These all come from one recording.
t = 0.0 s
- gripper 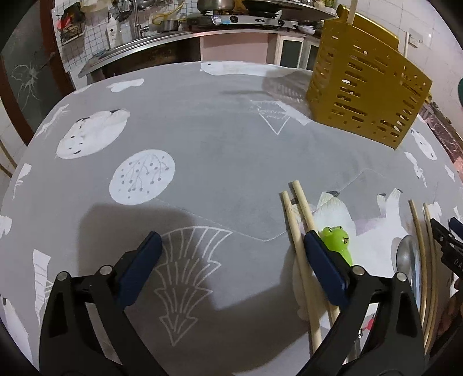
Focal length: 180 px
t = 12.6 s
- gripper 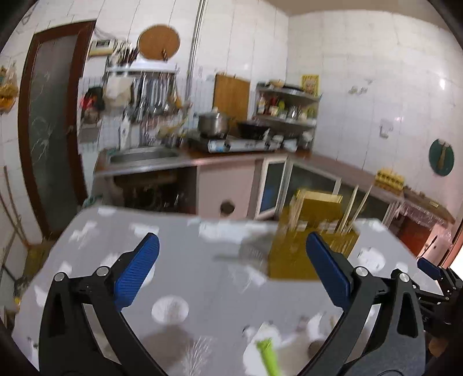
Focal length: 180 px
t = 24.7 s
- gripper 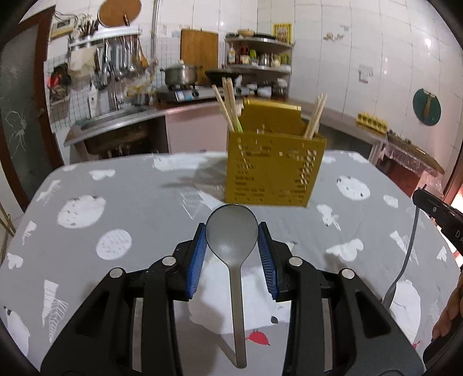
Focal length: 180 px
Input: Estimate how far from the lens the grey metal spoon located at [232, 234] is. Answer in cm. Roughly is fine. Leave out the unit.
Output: 11
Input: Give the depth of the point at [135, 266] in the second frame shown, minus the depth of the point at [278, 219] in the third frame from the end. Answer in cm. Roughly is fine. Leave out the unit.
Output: -4
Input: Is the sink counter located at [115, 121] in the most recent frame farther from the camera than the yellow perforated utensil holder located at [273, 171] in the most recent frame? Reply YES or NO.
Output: YES
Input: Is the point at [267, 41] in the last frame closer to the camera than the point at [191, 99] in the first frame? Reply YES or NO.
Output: NO
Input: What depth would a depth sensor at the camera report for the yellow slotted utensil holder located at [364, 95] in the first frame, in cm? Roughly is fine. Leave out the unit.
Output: 14
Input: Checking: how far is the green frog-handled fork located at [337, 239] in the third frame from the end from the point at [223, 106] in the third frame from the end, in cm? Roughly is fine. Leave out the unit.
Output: 18
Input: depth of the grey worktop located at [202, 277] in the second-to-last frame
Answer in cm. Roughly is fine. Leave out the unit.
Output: 30
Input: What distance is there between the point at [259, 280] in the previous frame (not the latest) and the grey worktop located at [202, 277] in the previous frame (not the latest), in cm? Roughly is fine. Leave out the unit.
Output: 11
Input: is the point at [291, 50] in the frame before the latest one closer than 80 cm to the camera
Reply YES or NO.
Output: NO
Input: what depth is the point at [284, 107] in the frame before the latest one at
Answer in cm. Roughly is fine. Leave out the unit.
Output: 187
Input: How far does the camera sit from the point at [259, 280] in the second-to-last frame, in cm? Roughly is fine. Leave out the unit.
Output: 31
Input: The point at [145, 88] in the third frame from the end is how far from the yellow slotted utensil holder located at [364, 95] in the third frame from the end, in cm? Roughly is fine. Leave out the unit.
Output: 30
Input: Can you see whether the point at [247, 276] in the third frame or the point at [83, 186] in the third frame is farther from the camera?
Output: point at [83, 186] in the third frame
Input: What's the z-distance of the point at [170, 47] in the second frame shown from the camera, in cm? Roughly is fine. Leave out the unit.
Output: 110
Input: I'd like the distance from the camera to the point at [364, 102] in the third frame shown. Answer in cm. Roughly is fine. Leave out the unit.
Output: 122
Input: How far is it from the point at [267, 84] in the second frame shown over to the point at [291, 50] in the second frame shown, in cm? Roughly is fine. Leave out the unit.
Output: 81
